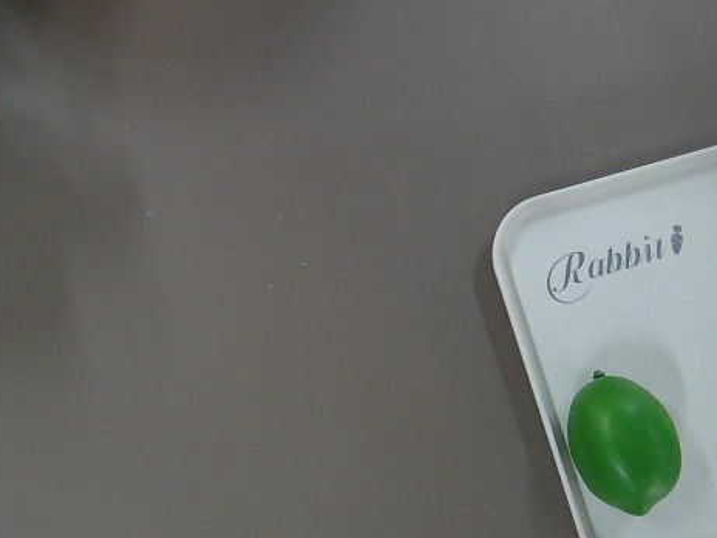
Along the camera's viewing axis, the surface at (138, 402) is 39 cm out.
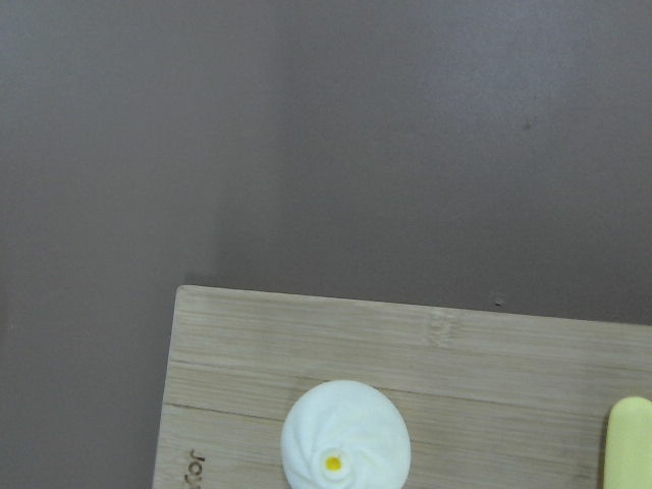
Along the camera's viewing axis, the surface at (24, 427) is 29 cm out.
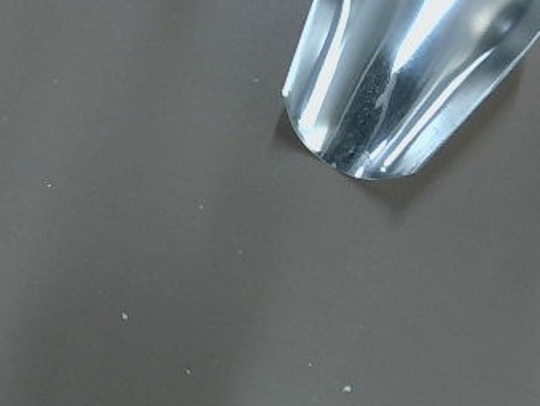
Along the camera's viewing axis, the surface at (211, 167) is 34 cm out.
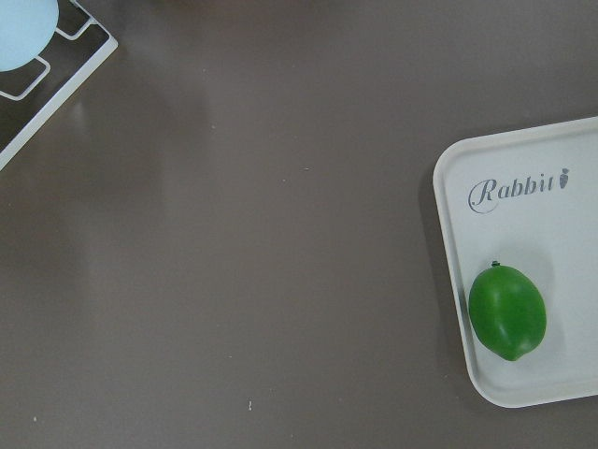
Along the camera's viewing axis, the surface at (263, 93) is 39 cm out.
